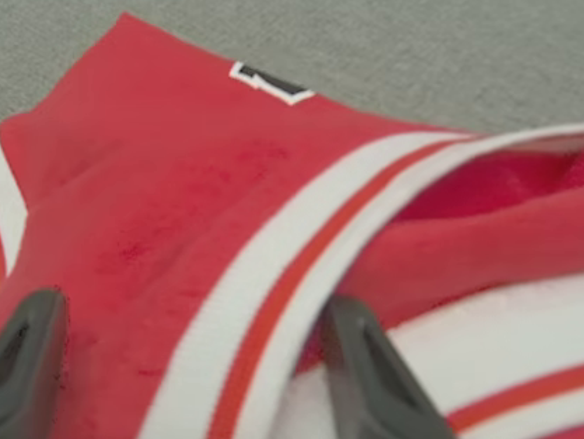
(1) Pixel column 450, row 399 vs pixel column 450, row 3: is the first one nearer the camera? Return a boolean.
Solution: true
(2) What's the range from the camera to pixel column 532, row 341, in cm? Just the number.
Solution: 11.3
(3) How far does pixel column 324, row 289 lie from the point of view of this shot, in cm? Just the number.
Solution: 10.0
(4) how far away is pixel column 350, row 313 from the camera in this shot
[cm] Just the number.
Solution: 10.1
